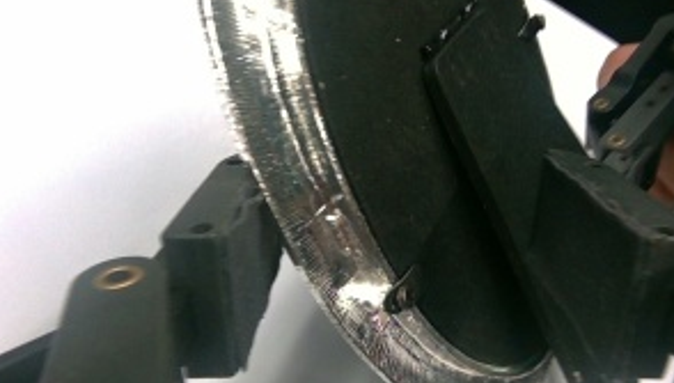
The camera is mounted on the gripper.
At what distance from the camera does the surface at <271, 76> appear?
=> About 77 mm.
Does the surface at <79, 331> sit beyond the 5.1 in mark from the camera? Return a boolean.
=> false
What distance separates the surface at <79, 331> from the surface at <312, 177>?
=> It's about 38 mm.
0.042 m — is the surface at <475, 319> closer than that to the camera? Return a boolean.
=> false
